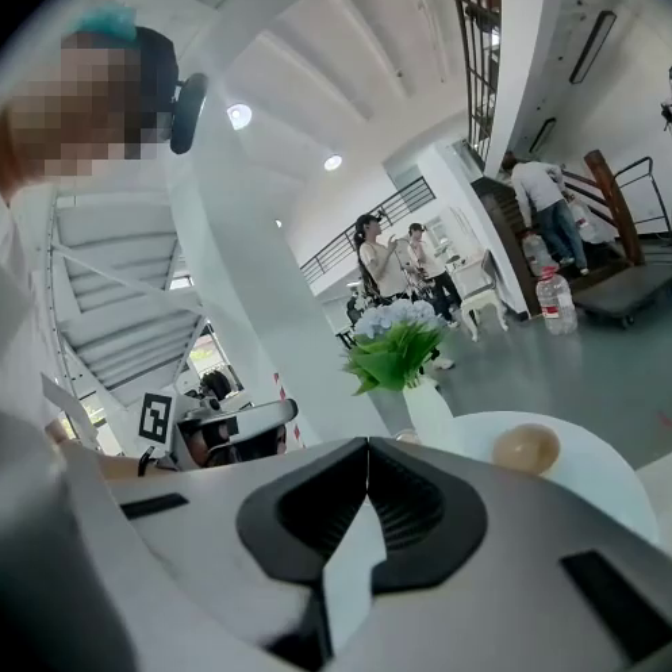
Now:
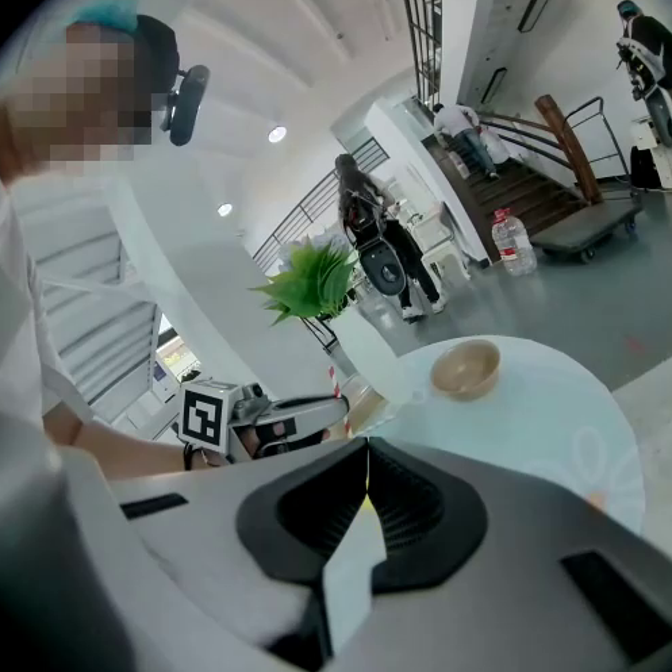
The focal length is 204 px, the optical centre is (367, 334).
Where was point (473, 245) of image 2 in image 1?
[514, 296]
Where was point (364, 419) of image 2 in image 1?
hidden
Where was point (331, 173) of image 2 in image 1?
[379, 206]
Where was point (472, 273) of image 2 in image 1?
[509, 325]
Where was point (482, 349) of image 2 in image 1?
[539, 434]
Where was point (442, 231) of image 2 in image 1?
[483, 279]
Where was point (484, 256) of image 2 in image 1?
[524, 308]
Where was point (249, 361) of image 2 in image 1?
[300, 402]
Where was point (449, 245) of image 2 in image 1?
[490, 294]
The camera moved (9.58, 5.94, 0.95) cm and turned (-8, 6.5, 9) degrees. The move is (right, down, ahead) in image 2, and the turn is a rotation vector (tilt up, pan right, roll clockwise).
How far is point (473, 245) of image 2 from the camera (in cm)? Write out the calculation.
Same point in image 1: (514, 296)
Lens distortion: too large to triangulate
Estimated depth: about 183.2 cm
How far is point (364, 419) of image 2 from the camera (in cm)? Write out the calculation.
Same point in image 1: hidden, so can't triangulate
Estimated depth: about 41.3 cm
